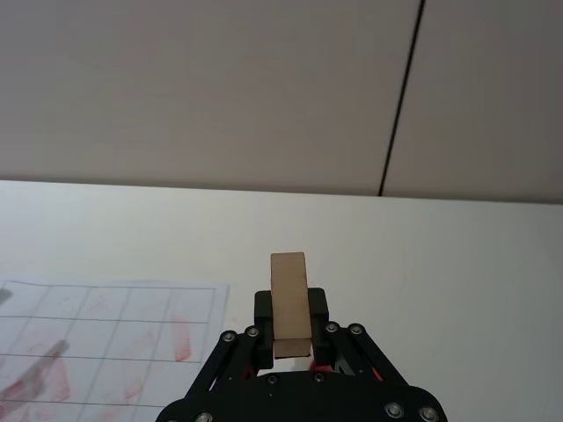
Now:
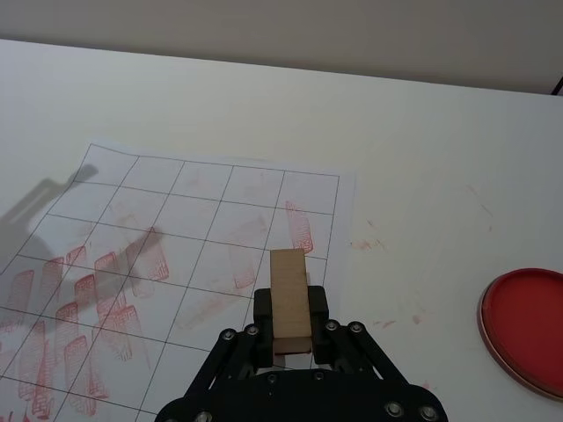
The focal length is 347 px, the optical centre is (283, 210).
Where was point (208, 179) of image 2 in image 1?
[109, 302]
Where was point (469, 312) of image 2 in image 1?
hidden
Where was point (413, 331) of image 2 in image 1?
hidden
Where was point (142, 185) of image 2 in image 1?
[51, 313]
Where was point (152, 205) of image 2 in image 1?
[60, 331]
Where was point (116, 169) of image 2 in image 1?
[29, 301]
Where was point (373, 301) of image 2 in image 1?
hidden
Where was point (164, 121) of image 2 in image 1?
[75, 252]
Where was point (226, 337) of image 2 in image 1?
on the gripper
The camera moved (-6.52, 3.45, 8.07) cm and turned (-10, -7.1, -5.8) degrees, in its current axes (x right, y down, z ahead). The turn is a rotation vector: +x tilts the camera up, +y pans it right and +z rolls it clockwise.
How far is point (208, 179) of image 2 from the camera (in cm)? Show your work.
Same point in image 1: (109, 302)
Lens distortion: small
Corrected for the turn = (109, 302) rotated by (10, 7.1, 5.8) degrees = (159, 222)
Parallax in x = 159 − 208 = -49 px
Pixels from centre = 159 − 283 = -124 px
Depth = (focal length × move right − pixels from centre × move ahead) ÷ parallax = (347 × (-6.52) − (-124) × 8.07) ÷ (-49) = (-2262.44 − (-1000.68)) ÷ (-49) = -1261.76 ÷ (-49) = 25.8 cm
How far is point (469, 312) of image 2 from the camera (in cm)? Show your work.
Same point in image 1: hidden, so can't triangulate
Depth ≈ 18.8 cm
